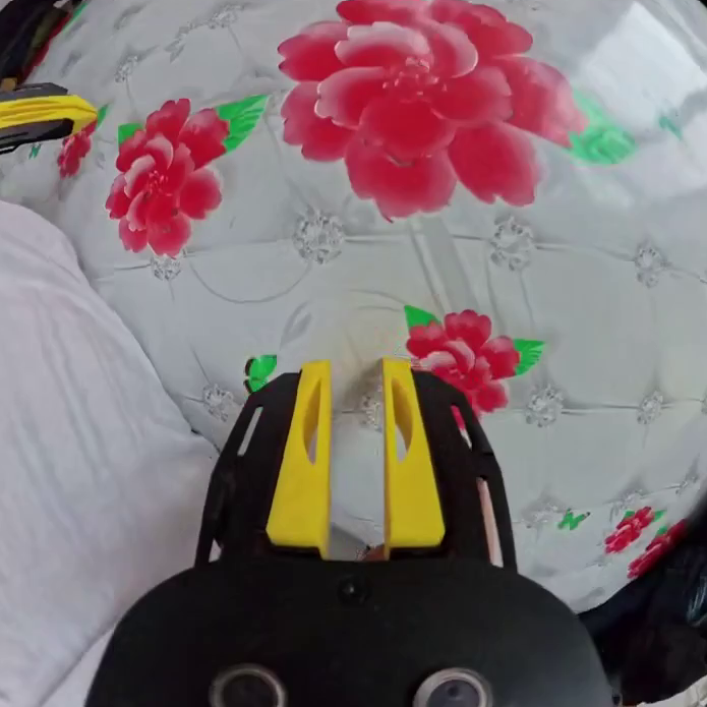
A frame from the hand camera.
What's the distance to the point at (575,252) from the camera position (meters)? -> 0.157 m
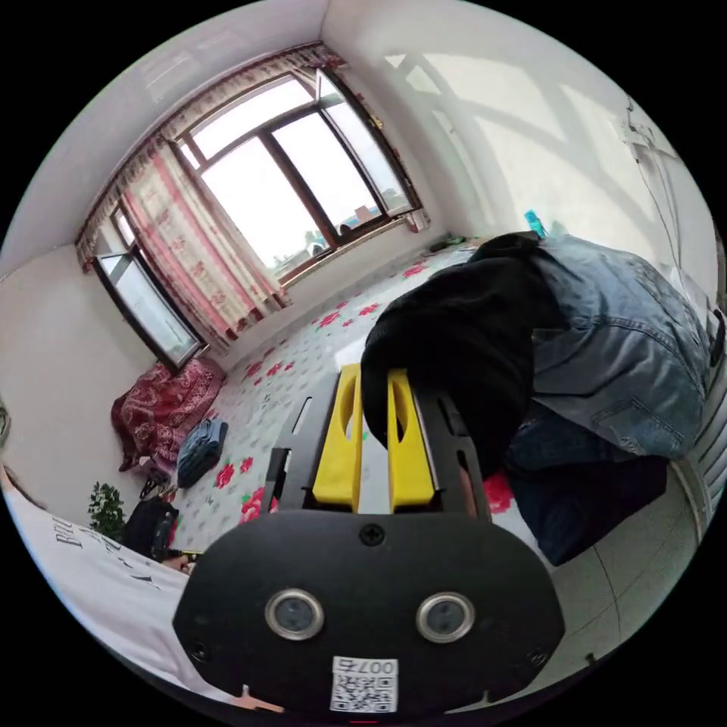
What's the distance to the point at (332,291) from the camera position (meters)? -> 2.283 m
